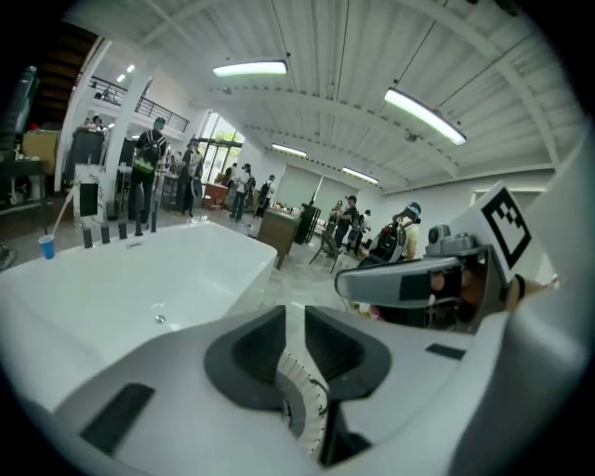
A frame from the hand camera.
Query: Taking depth into account, what's the distance between the spot at pixel column 412, row 152 and the spot at pixel column 204, row 311?
Result: 3.87 m
Query: Could you estimate how far the spot at pixel column 343, row 219 is from the camera?
Result: 3.12 m
Query: Depth to the spot at pixel column 204, row 311, please.
Result: 0.78 m
Query: What's the distance from my viewpoint to the spot at pixel column 297, row 302?
Result: 1.41 m
Query: Say which is more distant from the camera: the spot at pixel column 329, row 188 or the spot at pixel column 299, row 111.
Result: the spot at pixel column 329, row 188
Query: Camera-wise, the spot at pixel column 412, row 152 or the spot at pixel column 224, row 266, which is closer?
Result: the spot at pixel column 224, row 266
Query: Give the 3D distance separating the spot at pixel column 299, row 111 and the spot at pixel column 343, row 219.
Result: 2.55 m
